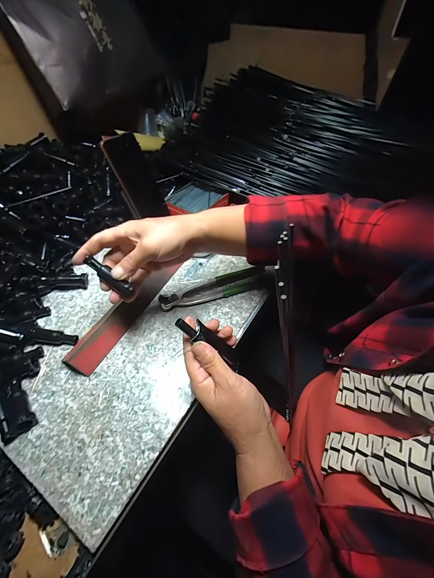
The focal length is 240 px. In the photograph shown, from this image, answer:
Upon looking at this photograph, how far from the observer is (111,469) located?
0.258 m

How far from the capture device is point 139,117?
63.8cm

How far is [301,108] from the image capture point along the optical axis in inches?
22.46

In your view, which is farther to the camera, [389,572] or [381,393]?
[381,393]

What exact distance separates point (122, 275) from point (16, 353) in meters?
0.200

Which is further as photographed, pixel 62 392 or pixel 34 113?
pixel 34 113

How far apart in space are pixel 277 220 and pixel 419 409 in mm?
235

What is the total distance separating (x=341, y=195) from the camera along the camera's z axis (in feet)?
1.068

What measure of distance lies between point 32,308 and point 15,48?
0.486 metres

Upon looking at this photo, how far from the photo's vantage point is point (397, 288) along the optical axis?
25.3cm

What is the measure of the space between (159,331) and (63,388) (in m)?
0.141

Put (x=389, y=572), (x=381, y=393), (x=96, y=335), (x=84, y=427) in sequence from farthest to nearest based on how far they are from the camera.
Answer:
(x=96, y=335), (x=84, y=427), (x=381, y=393), (x=389, y=572)

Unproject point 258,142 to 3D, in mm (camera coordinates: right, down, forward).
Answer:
(95, -339, 551)

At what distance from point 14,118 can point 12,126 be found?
0.017 metres

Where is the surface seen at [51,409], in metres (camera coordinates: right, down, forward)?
(-0.205, 0.149, 0.295)

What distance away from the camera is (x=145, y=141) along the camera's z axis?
623 mm

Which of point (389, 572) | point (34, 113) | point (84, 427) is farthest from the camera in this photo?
point (34, 113)

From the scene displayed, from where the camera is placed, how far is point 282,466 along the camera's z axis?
0.233 meters

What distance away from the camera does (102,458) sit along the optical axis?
265mm

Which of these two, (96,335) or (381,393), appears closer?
(381,393)

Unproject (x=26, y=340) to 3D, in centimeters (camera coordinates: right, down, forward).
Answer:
(-26.8, 7.3, 33.4)

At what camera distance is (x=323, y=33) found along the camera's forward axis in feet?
1.948

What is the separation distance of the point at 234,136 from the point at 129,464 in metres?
0.643
